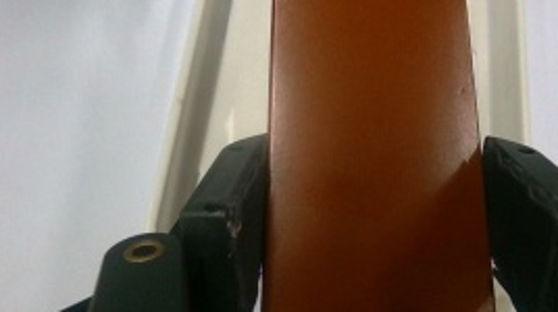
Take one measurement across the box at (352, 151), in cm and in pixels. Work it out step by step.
Actual size ≈ 4.0 cm
Opposite edges: (271, 151), (477, 151)
Size in pixels = 477 − 271 = 206 px
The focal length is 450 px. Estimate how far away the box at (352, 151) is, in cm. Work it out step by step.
Depth = focal length × actual size ÷ size in pixels = 450 × 4.0 ÷ 206 = 8.7 cm
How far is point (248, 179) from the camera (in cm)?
7.6
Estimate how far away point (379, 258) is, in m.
0.081
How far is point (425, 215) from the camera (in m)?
0.084
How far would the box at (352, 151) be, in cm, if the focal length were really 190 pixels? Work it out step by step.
Depth = focal length × actual size ÷ size in pixels = 190 × 4.0 ÷ 206 = 3.7 cm
